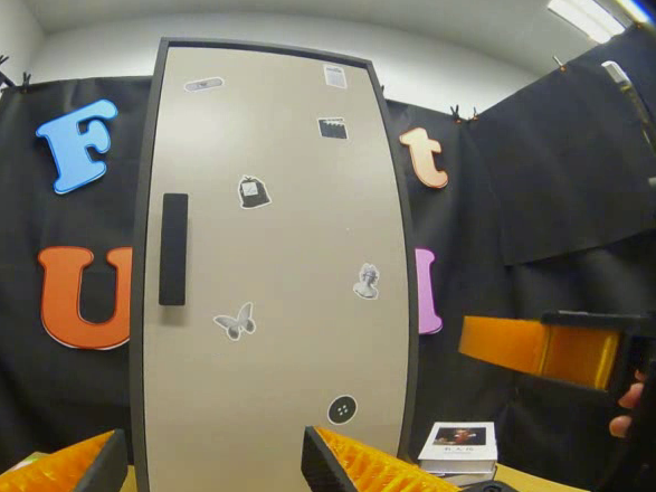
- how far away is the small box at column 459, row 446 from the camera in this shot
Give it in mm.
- Approximately 570 mm.
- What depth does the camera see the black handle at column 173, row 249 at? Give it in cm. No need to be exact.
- Approximately 36 cm.
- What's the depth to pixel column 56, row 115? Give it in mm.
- Approximately 746 mm.
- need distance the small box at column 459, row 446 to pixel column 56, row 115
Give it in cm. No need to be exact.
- Approximately 137 cm.
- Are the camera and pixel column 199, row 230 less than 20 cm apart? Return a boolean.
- False
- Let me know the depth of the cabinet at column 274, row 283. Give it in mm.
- Approximately 411 mm.
